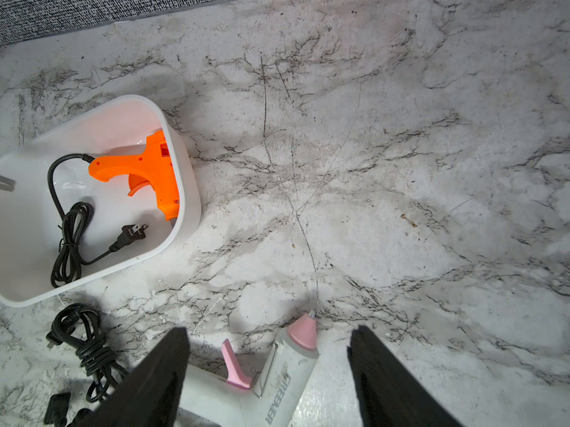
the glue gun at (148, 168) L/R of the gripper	Left
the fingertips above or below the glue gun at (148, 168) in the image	Below
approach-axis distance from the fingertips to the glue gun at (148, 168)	21 cm
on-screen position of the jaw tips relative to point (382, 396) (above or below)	Above
